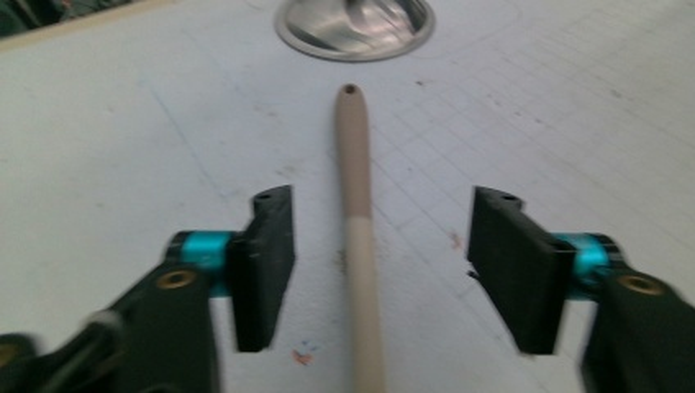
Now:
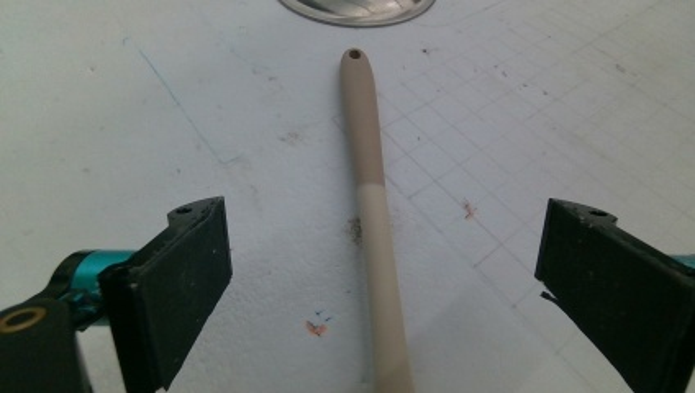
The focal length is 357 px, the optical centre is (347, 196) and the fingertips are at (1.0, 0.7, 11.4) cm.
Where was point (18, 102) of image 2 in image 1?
[44, 143]
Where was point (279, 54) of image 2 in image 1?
[280, 91]
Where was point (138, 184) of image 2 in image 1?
[145, 217]
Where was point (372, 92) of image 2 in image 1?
[365, 126]
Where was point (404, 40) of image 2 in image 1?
[399, 73]
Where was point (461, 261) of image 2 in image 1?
[446, 291]
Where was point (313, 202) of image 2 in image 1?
[305, 233]
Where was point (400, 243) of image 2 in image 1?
[387, 273]
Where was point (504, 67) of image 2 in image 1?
[497, 97]
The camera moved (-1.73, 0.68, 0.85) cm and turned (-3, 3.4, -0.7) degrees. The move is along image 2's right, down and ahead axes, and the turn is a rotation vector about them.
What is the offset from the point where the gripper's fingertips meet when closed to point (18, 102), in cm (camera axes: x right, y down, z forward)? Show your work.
Same point in image 1: (44, 143)
Lens distortion: small
Corrected for the turn = (44, 143) rotated by (3, -3.4, 0.7) degrees = (3, 116)
Shift in x = 3 - 18 = -15 px
Pixels from centre = 3 - 347 = -344 px
Depth = (focal length * move right - pixels from centre * move ahead) / shift = (357 * (-1.73) - (-344) * 0.85) / (-15) = (-617.61 - (-292.4)) / (-15) = -325.21 / (-15) = 21.7 cm
Right of the camera ~ -20.2 cm
Down from the camera ~ -5.8 cm
From the fingertips = (right, down, depth) - fingertips = (-20.2, -5.8, 21.7) - (1.0, 0.7, 11.4) = (-21.2, -6.5, 10.3) cm
Would closing now pinch that exact spot? no
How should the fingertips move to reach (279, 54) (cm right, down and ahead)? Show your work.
Same point in image 1: (280, 91)
Lens distortion: small
Corrected for the turn = (280, 91) rotated by (3, -3.4, 0.7) degrees = (258, 68)
Shift in x = 258 - 279 = -21 px
Pixels from centre = 258 - 347 = -89 px
Depth = (focal length * move right - pixels from centre * move ahead) / shift = (357 * (-1.73) - (-89) * 0.85) / (-21) = (-617.61 - (-75.65)) / (-21) = -541.96 / (-21) = 25.8 cm
Right of the camera = (x - centre x) * depth / focal length = (279 - 347) * 25.8 / 357 = -4.9 cm
Down from the camera = (y - centre y) * depth / focal length = (54 - 196) * 25.8 / 357 = -10.3 cm
From the fingertips = (right, down, depth) - fingertips = (-4.9, -10.3, 25.8) - (1.0, 0.7, 11.4) = (-5.9, -11.0, 14.4) cm
Would closing now pinch that exact spot? no
